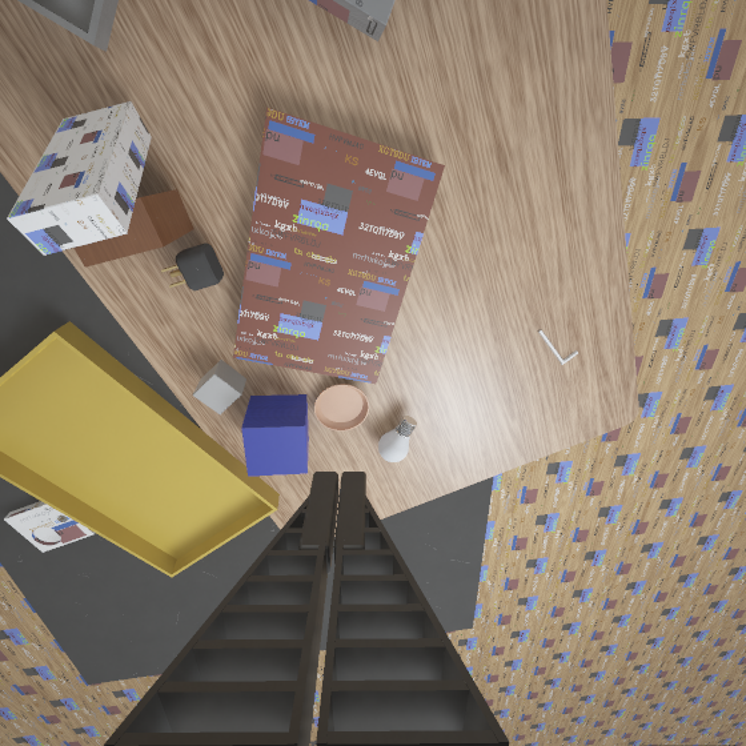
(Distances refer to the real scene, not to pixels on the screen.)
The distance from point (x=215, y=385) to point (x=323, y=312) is 0.116 m.
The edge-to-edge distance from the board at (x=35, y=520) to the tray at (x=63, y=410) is 0.006 m.
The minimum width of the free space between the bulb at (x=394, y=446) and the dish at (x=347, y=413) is 0.028 m.
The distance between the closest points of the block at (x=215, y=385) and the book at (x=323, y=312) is 0.019 m.
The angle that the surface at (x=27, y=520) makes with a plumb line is 89 deg.
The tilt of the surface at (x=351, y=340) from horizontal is 0 deg.
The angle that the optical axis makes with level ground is 61 deg.
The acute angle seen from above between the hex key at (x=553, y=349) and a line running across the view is 48 deg.
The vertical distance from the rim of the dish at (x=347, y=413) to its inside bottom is 0.007 m.
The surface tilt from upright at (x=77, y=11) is 90 deg.
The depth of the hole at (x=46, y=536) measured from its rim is 0.004 m.
